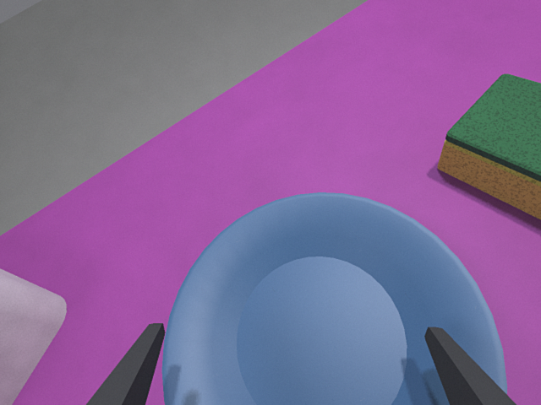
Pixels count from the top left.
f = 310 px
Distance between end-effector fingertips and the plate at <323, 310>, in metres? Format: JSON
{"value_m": 0.050}

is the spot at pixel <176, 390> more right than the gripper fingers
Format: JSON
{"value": false}

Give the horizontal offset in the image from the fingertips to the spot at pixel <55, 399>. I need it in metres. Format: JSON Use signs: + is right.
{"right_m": -0.136}

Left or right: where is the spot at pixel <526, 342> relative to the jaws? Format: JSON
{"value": "right"}

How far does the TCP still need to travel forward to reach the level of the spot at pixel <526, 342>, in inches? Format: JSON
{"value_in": 0.4}

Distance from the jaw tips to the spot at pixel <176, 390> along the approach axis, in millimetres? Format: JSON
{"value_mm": 5}

